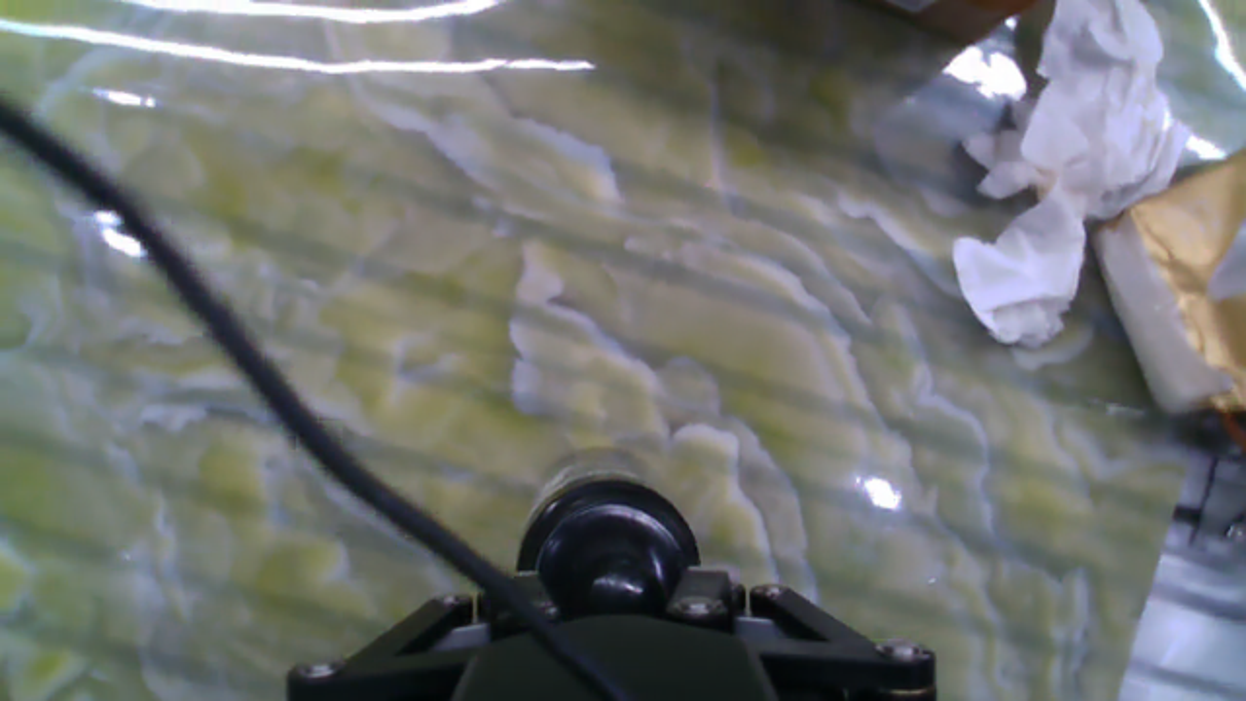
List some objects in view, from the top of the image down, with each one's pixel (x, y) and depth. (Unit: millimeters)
1. crumpled white tissue: [1100, 137], 406 mm
2. brown box: [1159, 261], 383 mm

